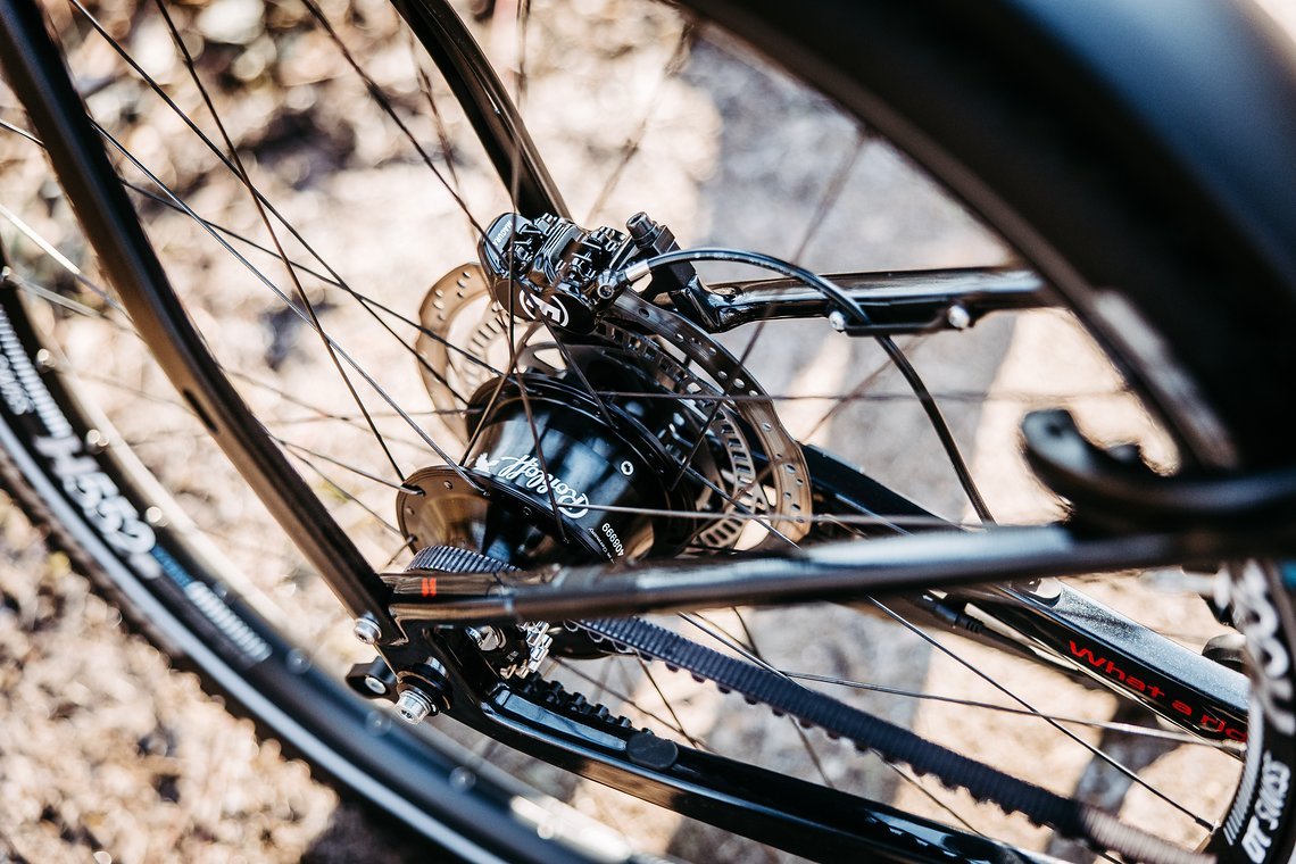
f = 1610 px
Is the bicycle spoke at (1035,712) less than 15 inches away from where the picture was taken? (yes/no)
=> no
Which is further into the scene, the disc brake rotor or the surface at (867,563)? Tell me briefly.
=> The disc brake rotor is the more distant one.
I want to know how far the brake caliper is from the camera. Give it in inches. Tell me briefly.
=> It's roughly 23.0 inches from the lens.
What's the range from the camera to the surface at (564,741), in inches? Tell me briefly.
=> Depth: 24.7 inches.
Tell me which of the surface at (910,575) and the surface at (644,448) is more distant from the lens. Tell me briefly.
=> It's the surface at (644,448).
